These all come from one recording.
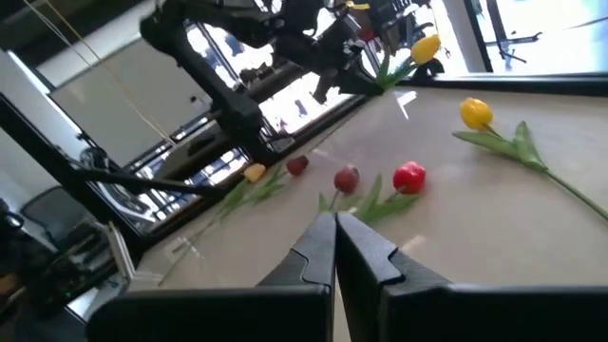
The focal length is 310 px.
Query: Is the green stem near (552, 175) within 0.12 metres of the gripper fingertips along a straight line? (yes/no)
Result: No
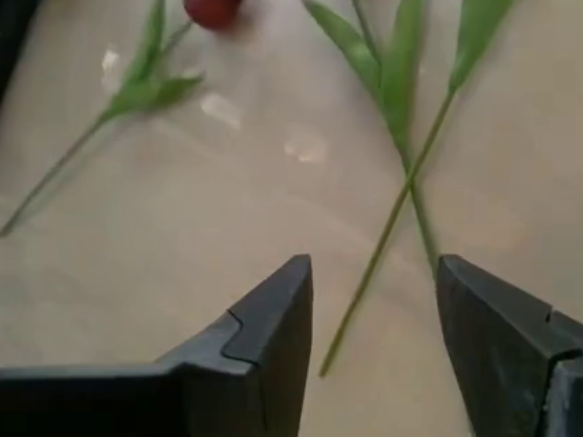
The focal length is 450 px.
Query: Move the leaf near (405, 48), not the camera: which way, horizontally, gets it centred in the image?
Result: Left
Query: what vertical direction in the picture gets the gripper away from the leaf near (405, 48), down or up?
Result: Down
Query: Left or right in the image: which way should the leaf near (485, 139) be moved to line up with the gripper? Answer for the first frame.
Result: Left
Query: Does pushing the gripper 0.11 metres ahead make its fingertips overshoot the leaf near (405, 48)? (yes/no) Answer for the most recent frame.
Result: No
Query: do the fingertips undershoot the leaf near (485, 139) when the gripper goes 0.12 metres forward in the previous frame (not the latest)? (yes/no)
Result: Yes
